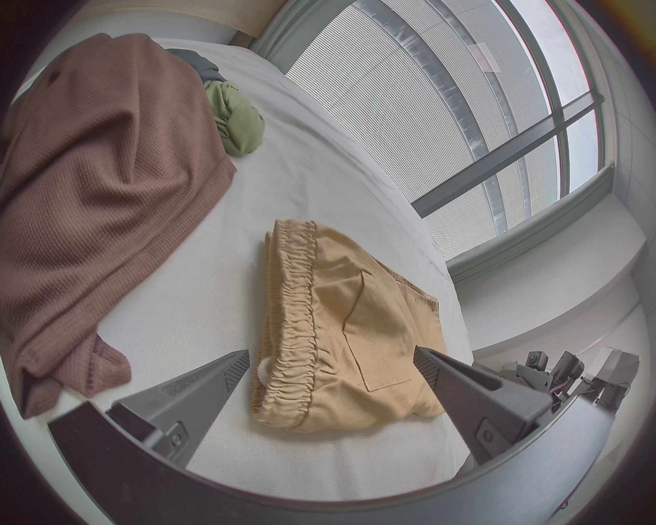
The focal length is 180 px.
<question>between the point at (285, 122) and the point at (224, 231) which is further from camera</question>
<answer>the point at (285, 122)</answer>
<question>which one is more distant the point at (190, 239) or the point at (390, 285)</question>
<answer>the point at (390, 285)</answer>
<question>Estimate the distance from the camera to the point at (468, 144). Answer in cm.</question>
<answer>91.9 cm</answer>
